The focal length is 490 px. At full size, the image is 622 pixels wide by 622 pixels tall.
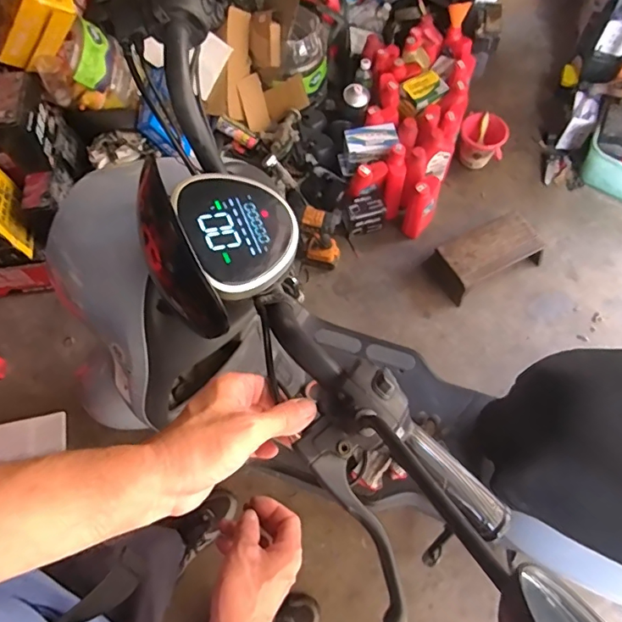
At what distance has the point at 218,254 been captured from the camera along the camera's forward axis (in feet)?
1.409

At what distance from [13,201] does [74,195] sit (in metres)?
0.933

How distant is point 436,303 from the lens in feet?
5.051

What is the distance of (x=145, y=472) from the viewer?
0.304 m

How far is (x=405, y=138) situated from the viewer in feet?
5.217

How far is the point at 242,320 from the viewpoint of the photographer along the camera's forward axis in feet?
1.798

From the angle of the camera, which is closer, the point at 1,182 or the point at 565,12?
the point at 1,182

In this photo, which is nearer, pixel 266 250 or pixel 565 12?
pixel 266 250

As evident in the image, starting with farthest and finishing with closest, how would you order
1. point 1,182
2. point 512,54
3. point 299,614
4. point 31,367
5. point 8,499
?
point 512,54
point 31,367
point 1,182
point 299,614
point 8,499

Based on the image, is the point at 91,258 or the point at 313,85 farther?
the point at 313,85

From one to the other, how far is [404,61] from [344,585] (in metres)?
1.711

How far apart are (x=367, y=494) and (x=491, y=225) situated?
1.000 meters

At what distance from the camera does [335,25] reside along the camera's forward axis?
176.9 centimetres

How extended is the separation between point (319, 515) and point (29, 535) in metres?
1.118

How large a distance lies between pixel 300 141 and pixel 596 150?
1.005m

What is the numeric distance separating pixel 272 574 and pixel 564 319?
1.357 metres

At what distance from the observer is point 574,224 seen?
67.54 inches

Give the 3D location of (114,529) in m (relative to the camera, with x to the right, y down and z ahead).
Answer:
(-0.127, 0.141, 0.314)

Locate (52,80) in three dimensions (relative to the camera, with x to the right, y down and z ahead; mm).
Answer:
(-748, -667, 1402)

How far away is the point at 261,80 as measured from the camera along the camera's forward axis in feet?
5.463

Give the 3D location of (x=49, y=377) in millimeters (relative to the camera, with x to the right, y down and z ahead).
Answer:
(-842, 214, 1563)

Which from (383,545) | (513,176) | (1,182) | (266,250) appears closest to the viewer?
(383,545)

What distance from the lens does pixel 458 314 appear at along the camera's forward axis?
1506mm
